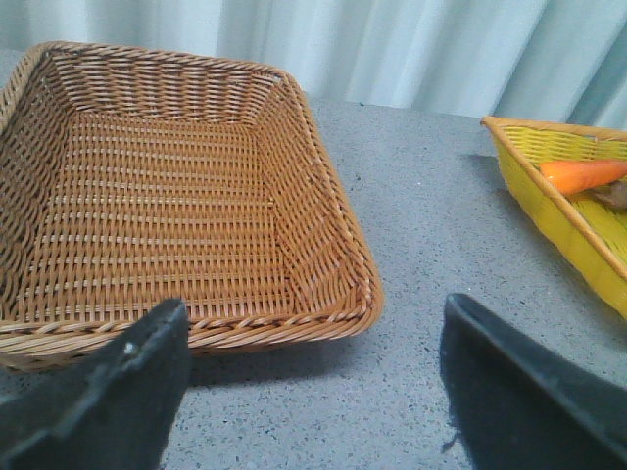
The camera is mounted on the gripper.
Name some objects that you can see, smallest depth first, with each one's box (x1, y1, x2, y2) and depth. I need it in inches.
1. yellow basket: [482, 117, 627, 318], 15.3 in
2. brown wicker basket: [0, 42, 383, 370], 15.4 in
3. orange carrot: [539, 160, 627, 196], 19.9 in

